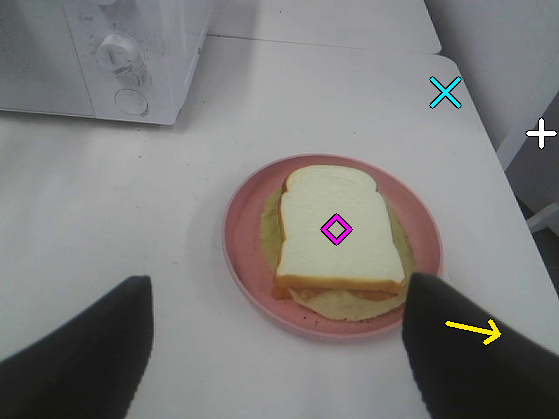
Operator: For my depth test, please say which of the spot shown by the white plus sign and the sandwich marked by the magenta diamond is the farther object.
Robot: the spot shown by the white plus sign
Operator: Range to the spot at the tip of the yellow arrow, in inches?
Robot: 3.4 inches
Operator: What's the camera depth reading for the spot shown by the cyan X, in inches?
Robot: 25.2 inches
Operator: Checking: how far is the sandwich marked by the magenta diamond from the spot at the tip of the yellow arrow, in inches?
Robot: 12.1 inches
